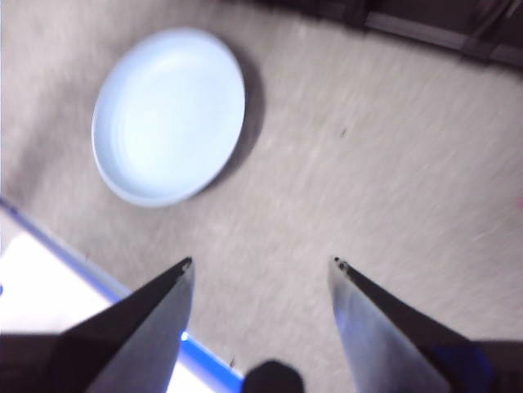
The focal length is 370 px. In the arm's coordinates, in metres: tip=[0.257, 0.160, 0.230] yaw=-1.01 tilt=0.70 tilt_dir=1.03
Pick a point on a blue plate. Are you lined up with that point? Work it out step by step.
Blue plate: pixel (168, 115)
Spot straight below the gripper: (350, 279)
Offset right in the picture ≈ -0.202 m
Offset up in the picture ≈ 0.186 m
Picture right, in the arm's axes = (cos(yaw), sin(yaw)) = (cos(-1.01), sin(-1.01)) = (0.532, -0.847)
Picture up, in the arm's axes = (-sin(yaw), cos(yaw)) = (0.847, 0.532)
Move = offset right × picture right + offset up × picture up = -0.202 × (0.532, -0.847) + 0.186 × (0.847, 0.532) = (0.050, 0.270) m
Target = tip + move = (0.257, 0.160) + (0.050, 0.270) = (0.307, 0.430) m
Distance to move = √(0.050² + 0.270²) = 0.275 m
Lined up (within 0.02 m)? 0.275 ≥ 0.02, so no
